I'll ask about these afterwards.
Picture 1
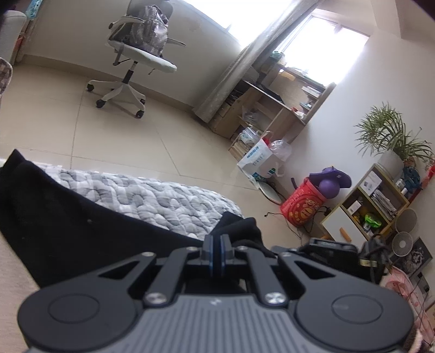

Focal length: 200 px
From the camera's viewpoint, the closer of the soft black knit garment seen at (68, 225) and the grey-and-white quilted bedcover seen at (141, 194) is the soft black knit garment.
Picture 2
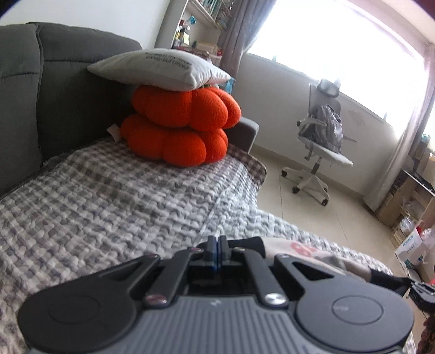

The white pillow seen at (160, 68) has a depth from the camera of 1.4 feet.
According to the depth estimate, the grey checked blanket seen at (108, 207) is 1.2 feet from the camera.
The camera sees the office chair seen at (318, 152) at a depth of 4.8 feet.
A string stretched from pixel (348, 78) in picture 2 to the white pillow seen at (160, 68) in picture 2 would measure 7.3 feet.
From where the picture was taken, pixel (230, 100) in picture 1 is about 6.7 feet away.
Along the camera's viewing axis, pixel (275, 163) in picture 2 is 6.9 feet out.
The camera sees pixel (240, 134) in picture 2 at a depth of 2.6 feet.
